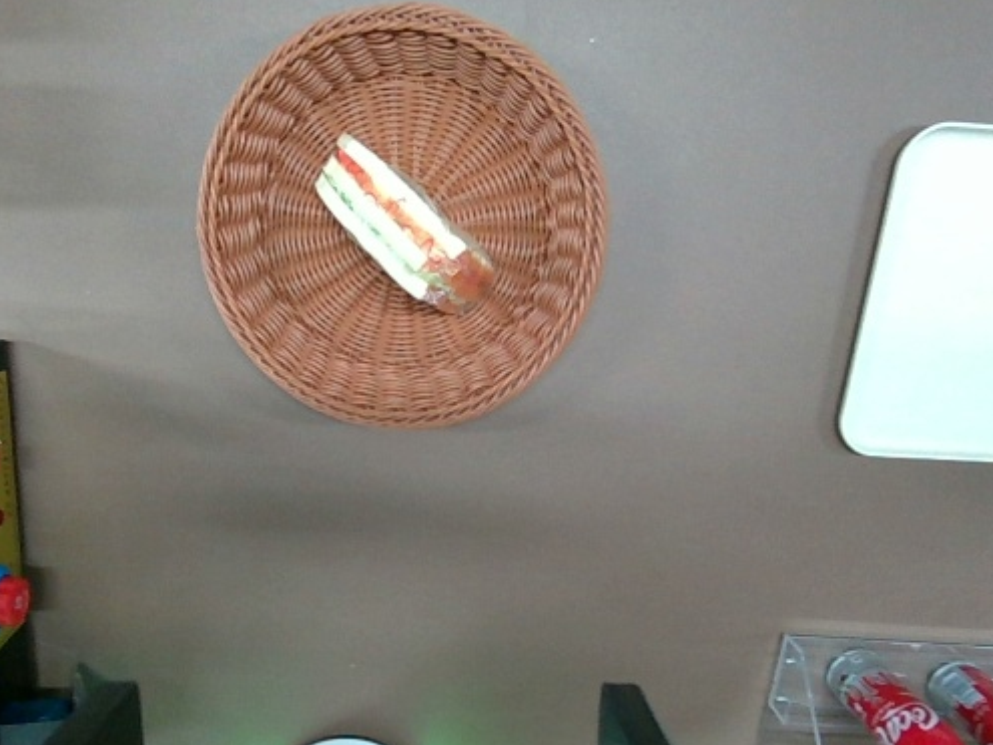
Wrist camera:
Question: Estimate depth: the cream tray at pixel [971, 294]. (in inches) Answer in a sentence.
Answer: In camera coordinates, the cream tray at pixel [971, 294] has a depth of 24.7 inches.

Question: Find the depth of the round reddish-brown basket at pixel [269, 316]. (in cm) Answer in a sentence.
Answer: The camera is separated from the round reddish-brown basket at pixel [269, 316] by 60.2 centimetres.

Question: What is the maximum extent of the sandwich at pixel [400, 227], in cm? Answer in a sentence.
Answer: Physically, the sandwich at pixel [400, 227] is about 15.0 centimetres in length.

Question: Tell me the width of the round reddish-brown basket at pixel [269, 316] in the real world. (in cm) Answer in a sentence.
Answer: From the image, the width of the round reddish-brown basket at pixel [269, 316] is estimated at 29.4 centimetres.

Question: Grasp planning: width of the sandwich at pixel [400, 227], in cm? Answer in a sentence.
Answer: The span of the sandwich at pixel [400, 227] from edge to edge is 5.1 centimetres.

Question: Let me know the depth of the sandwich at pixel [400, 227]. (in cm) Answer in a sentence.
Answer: Measured from the camera, the sandwich at pixel [400, 227] is 50.9 centimetres away.

